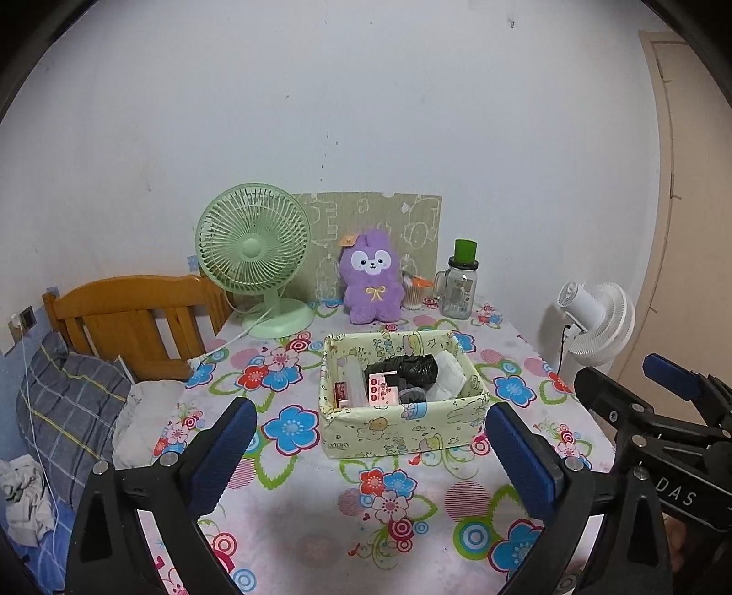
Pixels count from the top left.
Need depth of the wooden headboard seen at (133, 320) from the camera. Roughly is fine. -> Relative to the camera, the wooden headboard seen at (133, 320) sits at a depth of 66 cm.
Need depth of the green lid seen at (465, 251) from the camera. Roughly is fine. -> Relative to the camera, the green lid seen at (465, 251) sits at a depth of 60 cm.
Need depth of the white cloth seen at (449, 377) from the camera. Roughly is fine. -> Relative to the camera, the white cloth seen at (449, 377) sits at a depth of 36 cm.
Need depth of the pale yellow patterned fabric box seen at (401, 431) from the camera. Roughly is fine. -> Relative to the camera, the pale yellow patterned fabric box seen at (401, 431) sits at a depth of 30 cm.
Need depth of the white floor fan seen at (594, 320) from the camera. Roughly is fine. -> Relative to the camera, the white floor fan seen at (594, 320) sits at a depth of 66 cm.
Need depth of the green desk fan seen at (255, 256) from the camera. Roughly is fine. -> Relative to the camera, the green desk fan seen at (255, 256) sits at a depth of 45 cm.
